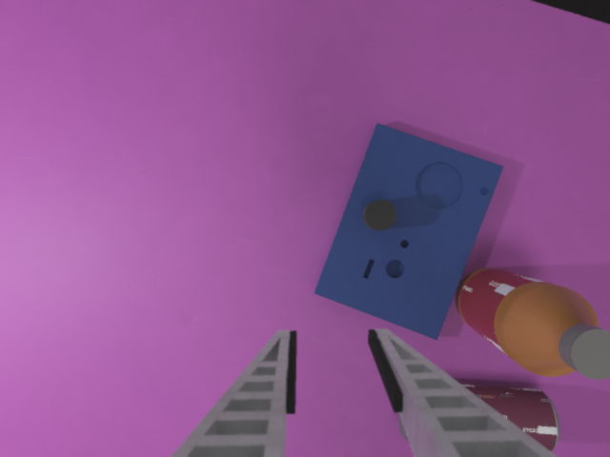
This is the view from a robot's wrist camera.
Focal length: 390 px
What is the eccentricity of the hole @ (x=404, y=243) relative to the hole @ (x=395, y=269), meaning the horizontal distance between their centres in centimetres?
2.7
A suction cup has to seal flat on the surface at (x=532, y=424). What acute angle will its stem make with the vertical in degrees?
16
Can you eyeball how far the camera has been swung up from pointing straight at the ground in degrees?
5
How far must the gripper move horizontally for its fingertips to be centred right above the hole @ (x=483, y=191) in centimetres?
15.9
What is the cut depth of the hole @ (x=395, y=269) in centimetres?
1.0
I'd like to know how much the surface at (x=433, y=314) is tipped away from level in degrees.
0
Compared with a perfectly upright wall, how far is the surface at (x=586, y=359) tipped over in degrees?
90
